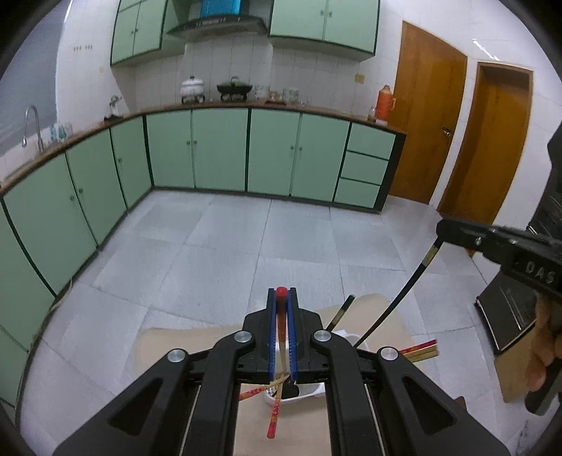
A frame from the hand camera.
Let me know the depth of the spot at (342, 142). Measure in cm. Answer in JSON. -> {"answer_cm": 143.5}
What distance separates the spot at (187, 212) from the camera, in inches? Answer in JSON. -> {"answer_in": 61.5}
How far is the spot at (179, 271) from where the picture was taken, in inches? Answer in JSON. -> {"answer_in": 43.9}
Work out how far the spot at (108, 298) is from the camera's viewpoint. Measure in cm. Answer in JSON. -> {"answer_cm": 87.2}
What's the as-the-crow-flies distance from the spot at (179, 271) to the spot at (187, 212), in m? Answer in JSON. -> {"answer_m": 0.615}
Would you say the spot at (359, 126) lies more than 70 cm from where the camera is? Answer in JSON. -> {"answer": true}
